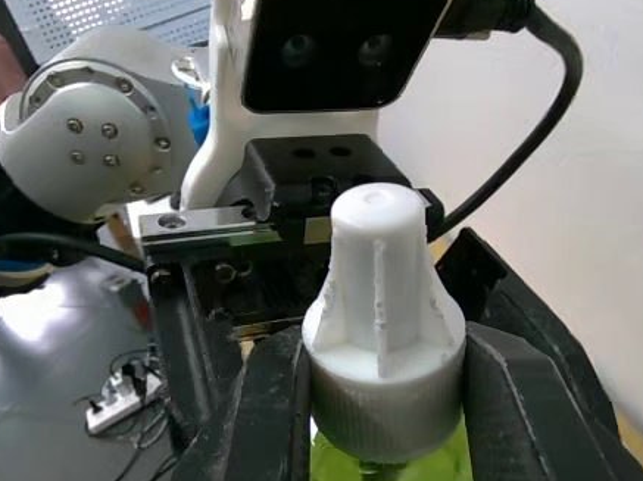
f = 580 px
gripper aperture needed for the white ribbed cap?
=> 1.0 inches
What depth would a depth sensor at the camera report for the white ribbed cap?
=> 3.3 inches
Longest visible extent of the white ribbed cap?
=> 1.8 inches
